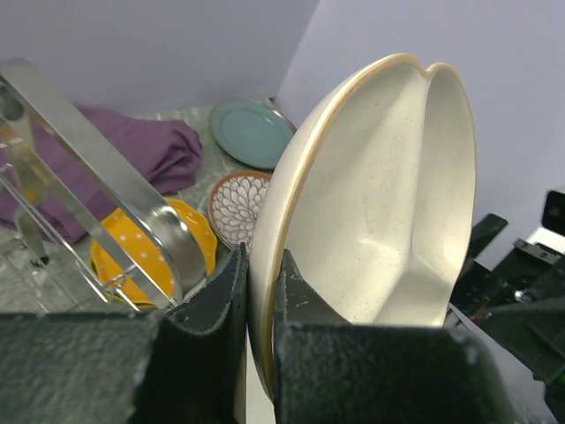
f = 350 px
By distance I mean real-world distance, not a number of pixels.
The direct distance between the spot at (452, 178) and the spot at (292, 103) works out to 78.8 centimeters.
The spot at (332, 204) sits 17.7 centimeters from the camera.
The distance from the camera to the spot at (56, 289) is 52.1 centimeters.
